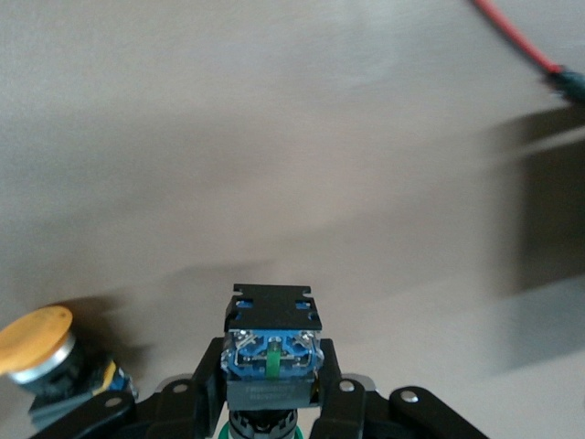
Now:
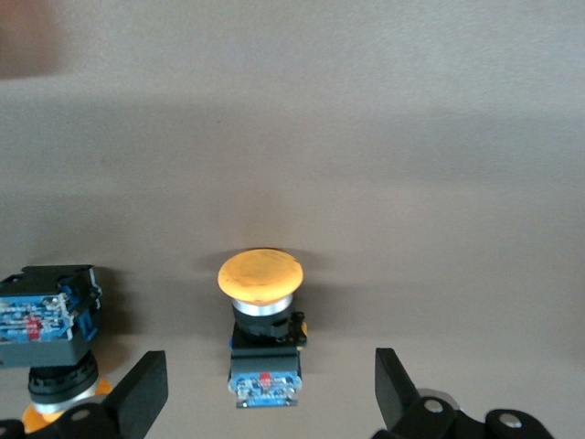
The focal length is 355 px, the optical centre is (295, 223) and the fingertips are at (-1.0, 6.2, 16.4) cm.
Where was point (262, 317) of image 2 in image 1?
[33, 380]
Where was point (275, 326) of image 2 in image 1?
[53, 382]
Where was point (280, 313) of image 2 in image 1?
[55, 369]
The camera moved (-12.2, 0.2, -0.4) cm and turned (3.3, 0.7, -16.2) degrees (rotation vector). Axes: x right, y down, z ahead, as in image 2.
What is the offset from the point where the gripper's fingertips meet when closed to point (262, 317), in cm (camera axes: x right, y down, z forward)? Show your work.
Same point in image 1: (33, 380)
Lens distortion: small
Without the rotation = (33, 380) rotated by (-3.3, -0.7, 16.2) degrees = (-17, 323)
Disparity in x = -17 - 262 = -279 px
Pixels from centre = -17 - 295 = -312 px
Depth = (focal length * move right - pixels from centre * move ahead) / disparity = (355 * (-12.2) - (-312) * (-0.4)) / (-279) = (-4331 - 124.8) / (-279) = -4455.8 / (-279) = 16.0 cm
Right of the camera = (x - centre x) * depth / focal length = (262 - 295) * 16.0 / 355 = -1.5 cm
Down from the camera = (y - centre y) * depth / focal length = (317 - 223) * 16.0 / 355 = 4.2 cm
From the fingertips = (right, down, depth) - fingertips = (-1.5, 4.2, 16.0) - (-1.0, 6.2, 16.4) = (-0.5, -2.0, -0.4) cm
Between the fingers? no
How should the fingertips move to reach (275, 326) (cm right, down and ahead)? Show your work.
Same point in image 1: (53, 382)
Lens distortion: small
Without the rotation = (53, 382) rotated by (-3.3, -0.7, 16.2) degrees = (2, 331)
Disparity in x = 2 - 275 = -273 px
Pixels from centre = 2 - 295 = -293 px
Depth = (focal length * move right - pixels from centre * move ahead) / disparity = (355 * (-12.2) - (-293) * (-0.4)) / (-273) = (-4331 - 117.2) / (-273) = -4448.2 / (-273) = 16.3 cm
Right of the camera = (x - centre x) * depth / focal length = (275 - 295) * 16.3 / 355 = -0.9 cm
Down from the camera = (y - centre y) * depth / focal length = (326 - 223) * 16.3 / 355 = 4.7 cm
From the fingertips = (right, down, depth) - fingertips = (-0.9, 4.7, 16.3) - (-1.0, 6.2, 16.4) = (0.1, -1.5, -0.1) cm
Between the fingers? maybe
